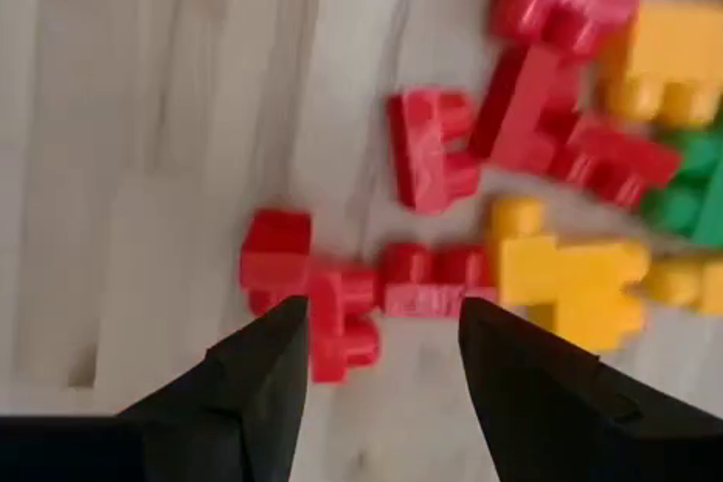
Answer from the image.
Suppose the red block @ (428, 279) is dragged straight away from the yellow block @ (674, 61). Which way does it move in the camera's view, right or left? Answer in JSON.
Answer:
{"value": "left"}
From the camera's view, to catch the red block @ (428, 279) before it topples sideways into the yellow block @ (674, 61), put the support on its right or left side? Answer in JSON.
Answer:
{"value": "right"}
